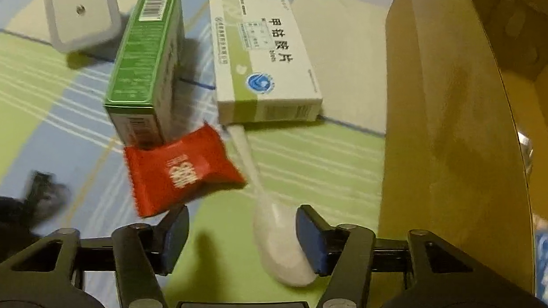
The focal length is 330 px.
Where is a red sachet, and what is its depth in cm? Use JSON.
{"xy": [168, 173], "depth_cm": 19.5}
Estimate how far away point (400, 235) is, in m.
0.153
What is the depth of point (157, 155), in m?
0.199
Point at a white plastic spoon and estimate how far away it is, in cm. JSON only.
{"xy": [283, 258], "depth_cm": 17.4}
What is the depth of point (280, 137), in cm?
23.2
